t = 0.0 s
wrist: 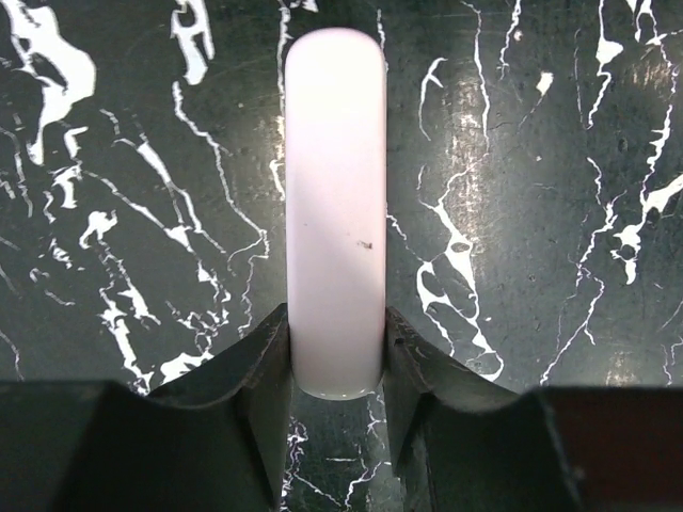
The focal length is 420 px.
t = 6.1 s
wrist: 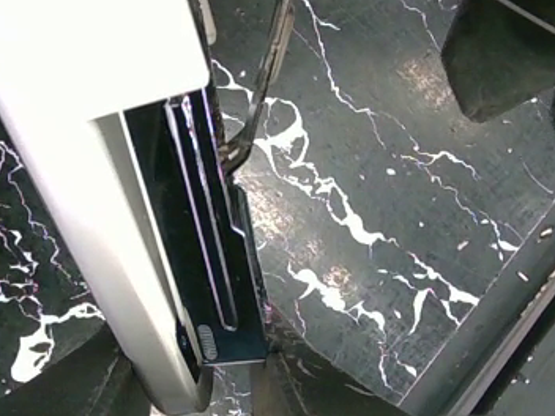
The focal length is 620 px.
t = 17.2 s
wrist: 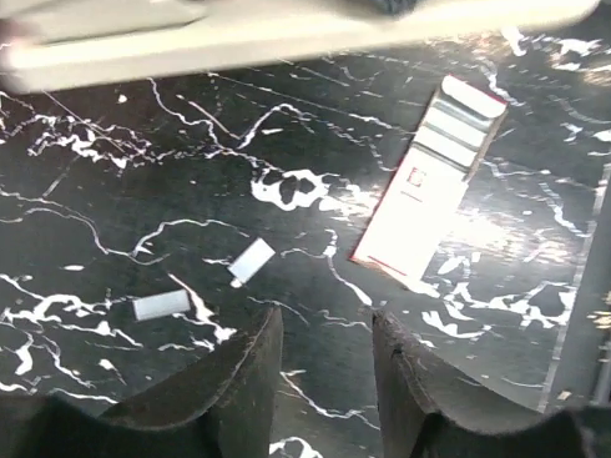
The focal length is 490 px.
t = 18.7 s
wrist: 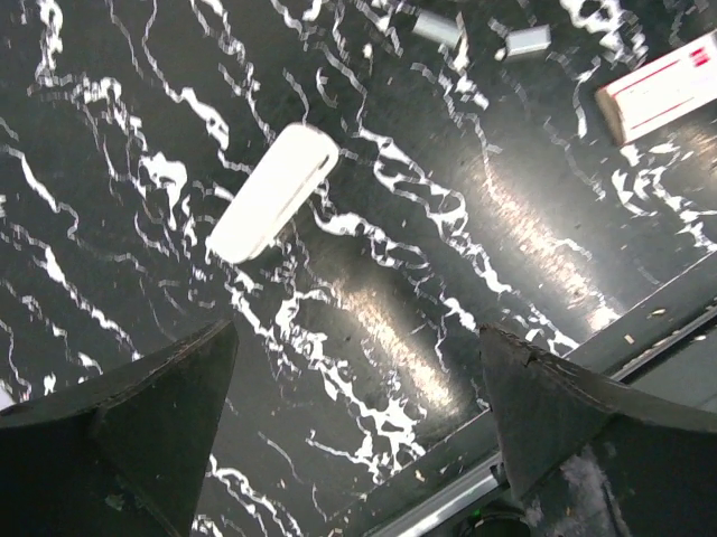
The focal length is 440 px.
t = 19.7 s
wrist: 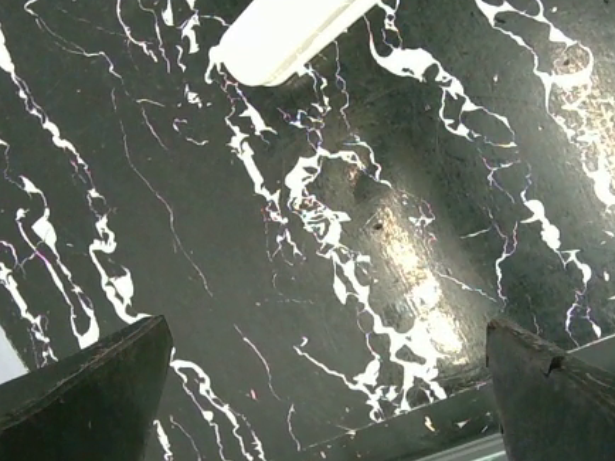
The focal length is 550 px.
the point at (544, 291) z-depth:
29 centimetres.
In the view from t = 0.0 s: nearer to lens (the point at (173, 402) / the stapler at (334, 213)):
The point at (173, 402).
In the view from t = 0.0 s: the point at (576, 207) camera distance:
16 centimetres.
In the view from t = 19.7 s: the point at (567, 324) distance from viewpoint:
29 centimetres.
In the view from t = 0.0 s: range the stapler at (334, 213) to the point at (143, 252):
11 centimetres.
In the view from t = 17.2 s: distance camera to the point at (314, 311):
28 centimetres.
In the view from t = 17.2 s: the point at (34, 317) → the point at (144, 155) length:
11 centimetres.
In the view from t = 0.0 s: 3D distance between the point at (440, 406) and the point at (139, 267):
16 centimetres.
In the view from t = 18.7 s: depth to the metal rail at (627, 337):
31 centimetres.
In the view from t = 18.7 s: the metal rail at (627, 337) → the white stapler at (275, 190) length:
27 centimetres.
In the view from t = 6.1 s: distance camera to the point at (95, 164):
8 centimetres.
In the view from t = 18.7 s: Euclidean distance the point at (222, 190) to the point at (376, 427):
22 centimetres.
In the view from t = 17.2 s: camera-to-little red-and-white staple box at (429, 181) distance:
27 centimetres.
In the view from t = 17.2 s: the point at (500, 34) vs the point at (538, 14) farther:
The point at (500, 34).
